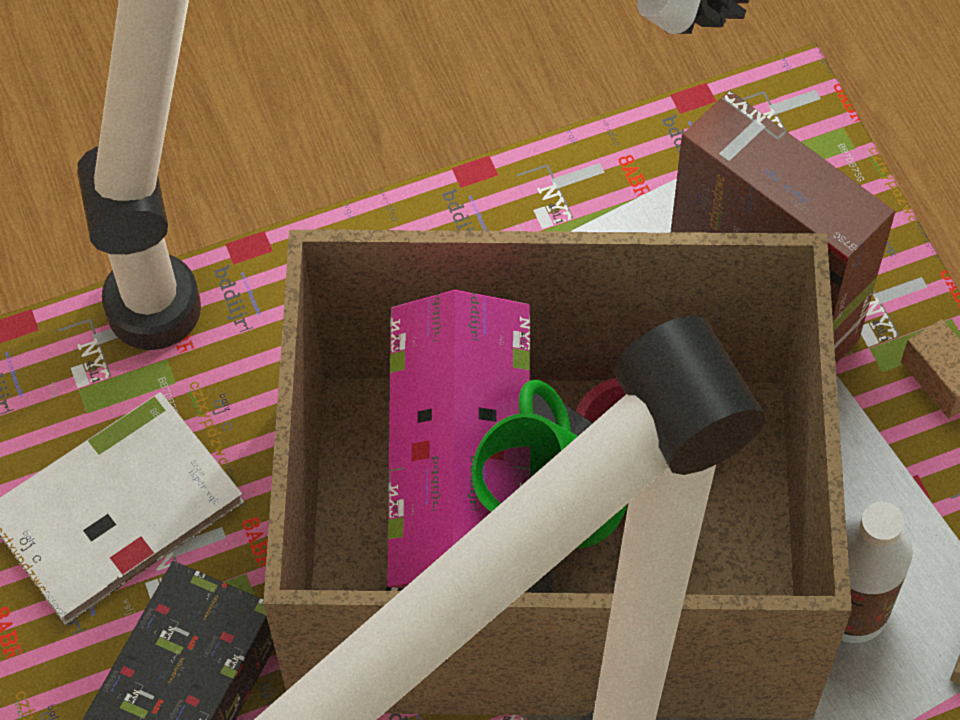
Is the distance from the camera to the surface at (x=850, y=55) greater than the distance to the box at (x=936, y=365)?
(1) Yes
(2) No
1

How far from the camera would you say the bottle at (x=875, y=568) is?
(1) 2.4 m
(2) 1.6 m
2

Work out how far the book at (x=114, y=507) is from the camera's viewpoint.
(1) 2.5 m
(2) 1.3 m
(3) 0.9 m
(4) 1.8 m
4

distance from camera to the surface at (x=584, y=370)?
(1) 0.4 m
(2) 1.8 m
(3) 0.9 m
2

Looking at this photo, what's the depth of the surface at (x=699, y=590)?
(1) 0.9 m
(2) 1.8 m
2

How far back is the surface at (x=9, y=301) relative to the surface at (x=733, y=2), as seen by the camera?
(1) 1.5 m
(2) 0.9 m
2

